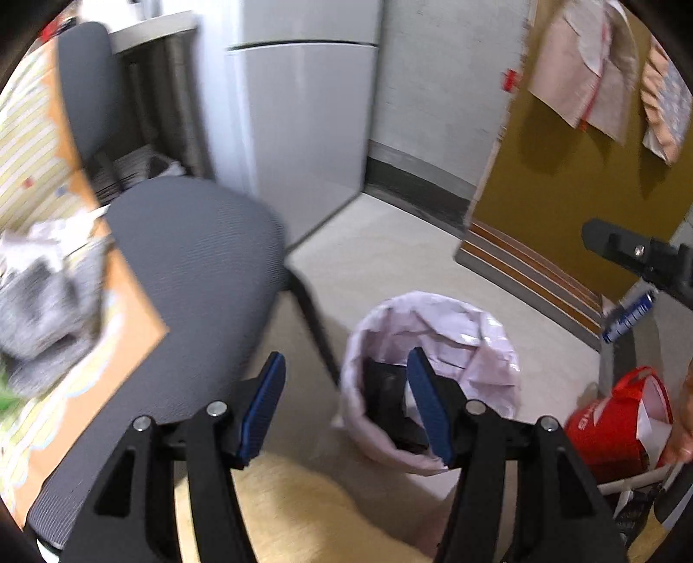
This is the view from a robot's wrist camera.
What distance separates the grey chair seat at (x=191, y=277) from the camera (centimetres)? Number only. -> 16.5
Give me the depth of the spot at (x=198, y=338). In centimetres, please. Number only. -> 14.2
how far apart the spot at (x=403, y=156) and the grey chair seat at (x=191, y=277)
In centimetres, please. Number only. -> 94.7
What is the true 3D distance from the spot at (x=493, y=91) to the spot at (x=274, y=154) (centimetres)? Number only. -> 67.9
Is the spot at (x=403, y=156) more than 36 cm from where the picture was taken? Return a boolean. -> True
